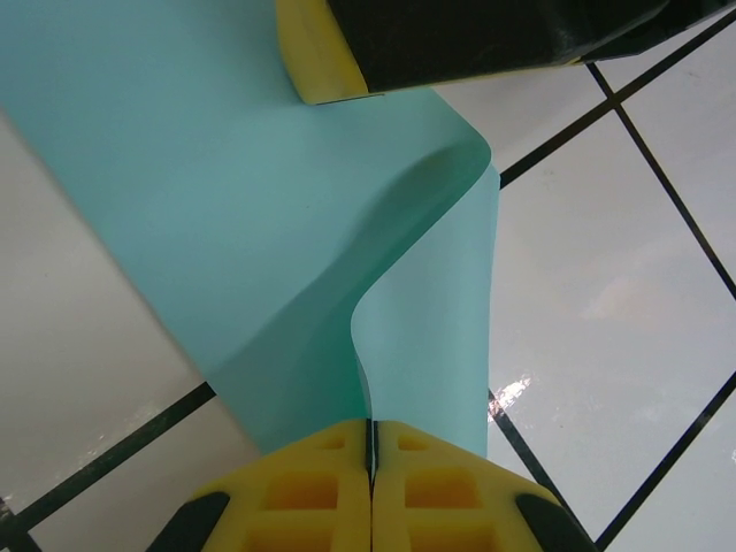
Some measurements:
### The point at <602, 304> or the point at <277, 465>: which one is nearer the camera?
point at <277, 465>

### Can you measure the point at <602, 304> to the point at <51, 397>? Answer in millimeters. A rough figure will do. Digits only.
146

### distance from camera to the point at <51, 397>? Answer in millimeters. A rough figure will do. Digits only.
93

### In three-dimensional space, how far apart are the point at <188, 68> and the point at <277, 465>? Answer in millimeters. A rough figure will do. Digits only.
95

### If I'm looking through this camera, how far away is the point at <188, 68>? Answer in millimeters. A rough figure will do. Digits only.
111

### How far away does the point at <127, 447> sit from the point where this was shot? Answer in millimeters. A rough figure will do. Digits only.
96

### Estimate how far from the lens the point at <309, 271> is. Answer in millimeters. A rough figure will do. Digits only.
113

